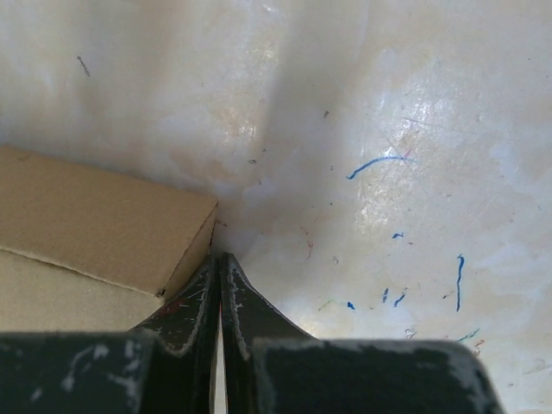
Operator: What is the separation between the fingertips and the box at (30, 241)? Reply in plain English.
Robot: Right now, the box at (30, 241) is 0.070 metres from the gripper tips.
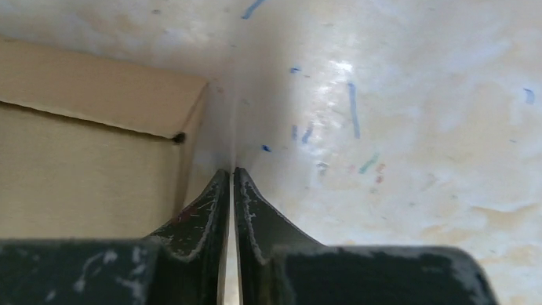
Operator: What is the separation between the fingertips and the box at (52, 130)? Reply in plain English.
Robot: Right now, the box at (52, 130) is 0.078 metres from the gripper tips.
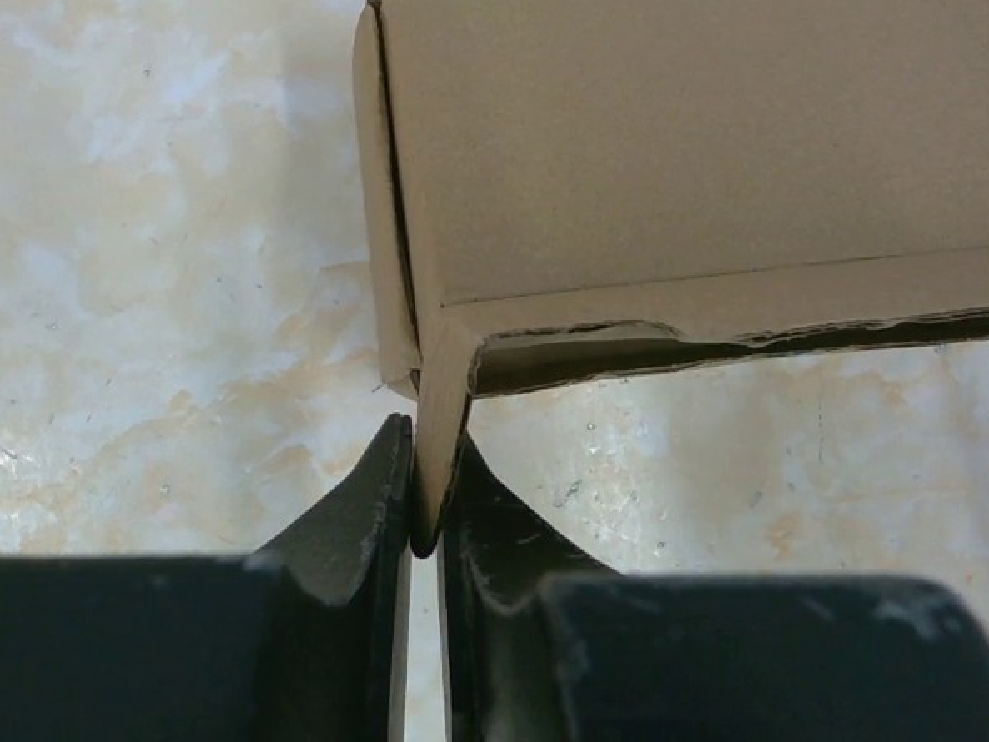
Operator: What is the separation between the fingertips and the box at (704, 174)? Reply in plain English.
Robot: Right now, the box at (704, 174) is 0.078 metres from the gripper tips.
